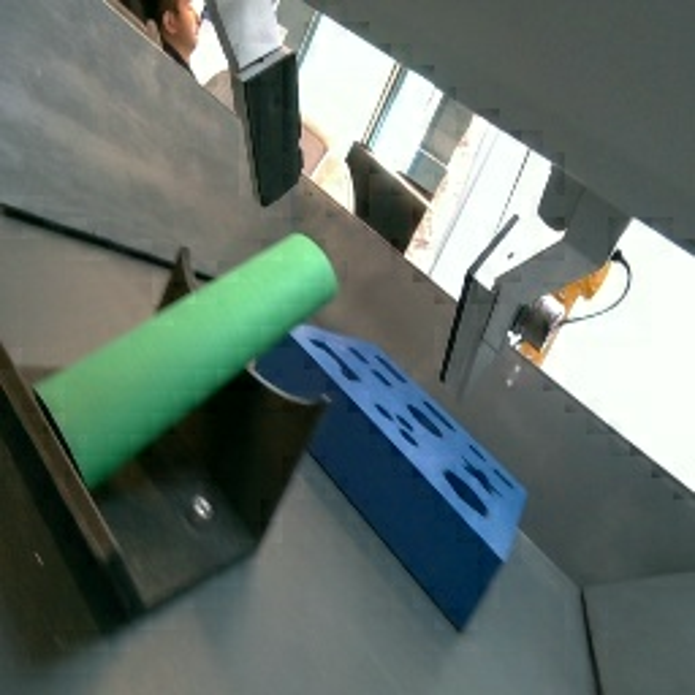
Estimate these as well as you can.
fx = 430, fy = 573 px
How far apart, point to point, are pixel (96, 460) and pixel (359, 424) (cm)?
19.9 centimeters
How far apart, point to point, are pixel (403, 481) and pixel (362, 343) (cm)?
22.7 centimeters
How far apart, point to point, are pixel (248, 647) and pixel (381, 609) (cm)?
10.1 centimeters
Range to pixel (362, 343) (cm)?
52.4 centimeters
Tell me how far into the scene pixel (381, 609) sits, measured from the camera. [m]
0.256 meters
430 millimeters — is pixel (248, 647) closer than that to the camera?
Yes
